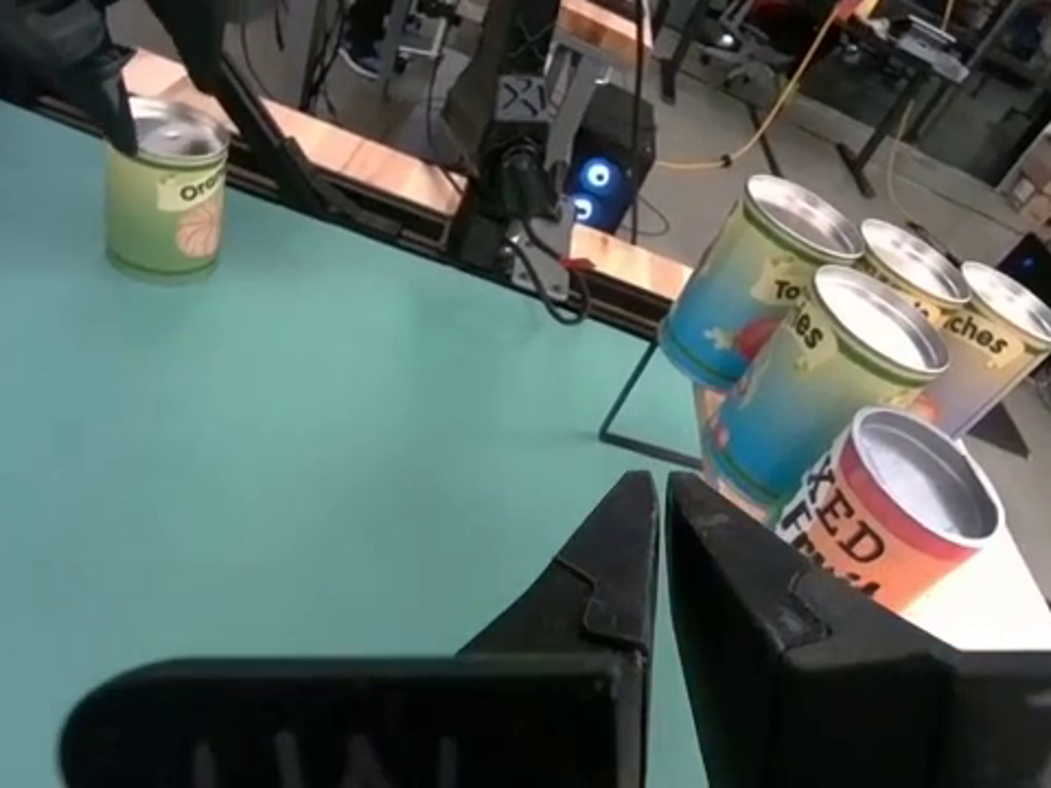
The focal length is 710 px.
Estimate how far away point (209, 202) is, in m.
0.459
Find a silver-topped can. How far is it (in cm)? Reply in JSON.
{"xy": [1001, 335], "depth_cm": 37.3}
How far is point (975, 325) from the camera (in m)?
0.378
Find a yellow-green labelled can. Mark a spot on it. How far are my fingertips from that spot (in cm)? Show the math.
Where the fingertips would meet: pixel (675, 506), depth ≈ 10.9 cm
Yellow-green labelled can: pixel (165, 184), depth ≈ 42.9 cm
Forward = object depth - fingertip depth = 42.9 - 10.9 = 32.0 cm
Right of the fingertips ≈ -28.0 cm
Down from the fingertips ≈ -14.1 cm
Total distance = sqrt(forward^2 + right^2 + down^2) = sqrt(32.0^2 + (-28.0)^2 + (-14.1)^2) = 44.8 cm
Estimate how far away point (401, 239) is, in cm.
59.9
